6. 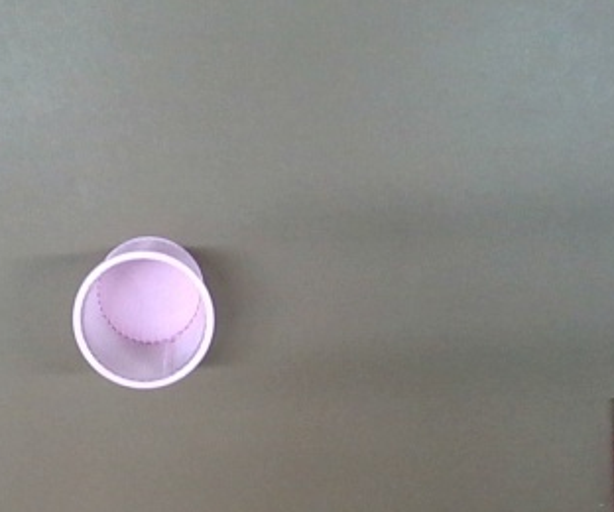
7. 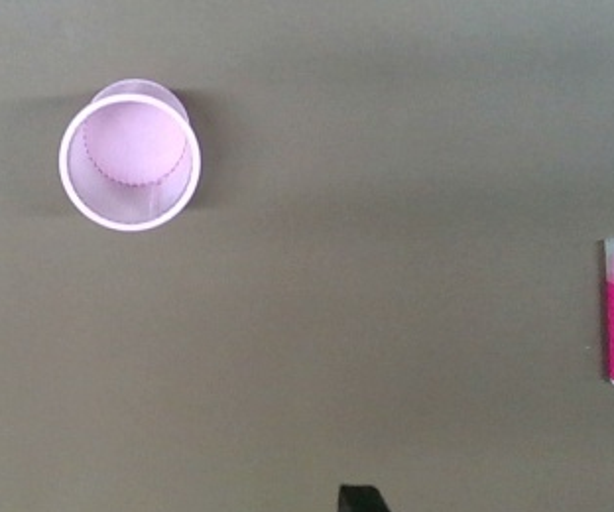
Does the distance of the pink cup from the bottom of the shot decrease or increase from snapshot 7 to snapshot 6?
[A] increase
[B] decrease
B
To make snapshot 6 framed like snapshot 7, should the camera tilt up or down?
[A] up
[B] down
B
